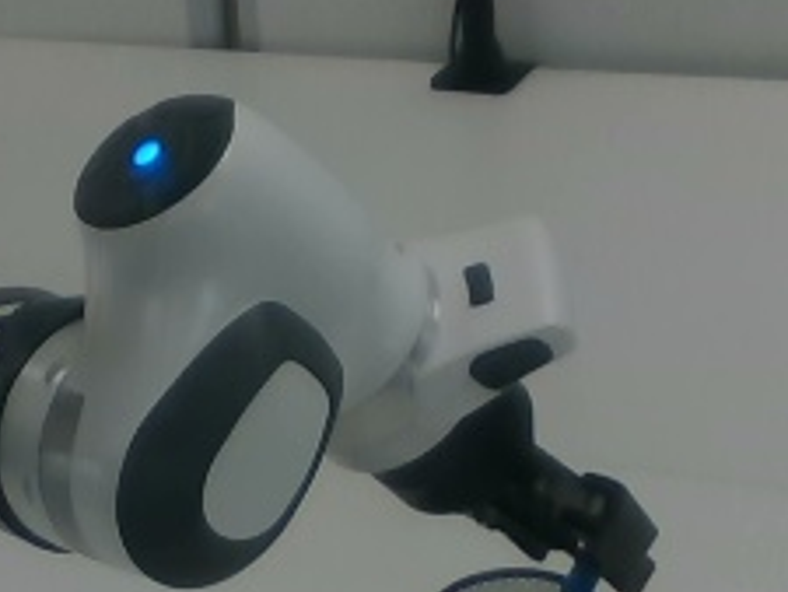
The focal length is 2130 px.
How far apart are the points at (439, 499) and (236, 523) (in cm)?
15.6
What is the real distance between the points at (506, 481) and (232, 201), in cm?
21.3
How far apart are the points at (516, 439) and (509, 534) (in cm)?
12.5
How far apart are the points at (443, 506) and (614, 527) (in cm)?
7.5
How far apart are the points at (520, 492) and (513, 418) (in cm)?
3.7
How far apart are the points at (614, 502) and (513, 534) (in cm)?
11.8
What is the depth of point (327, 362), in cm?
80.5
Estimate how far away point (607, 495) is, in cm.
91.1
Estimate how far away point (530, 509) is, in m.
0.937
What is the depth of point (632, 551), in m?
0.949
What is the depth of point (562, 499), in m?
0.920
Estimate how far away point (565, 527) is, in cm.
95.7
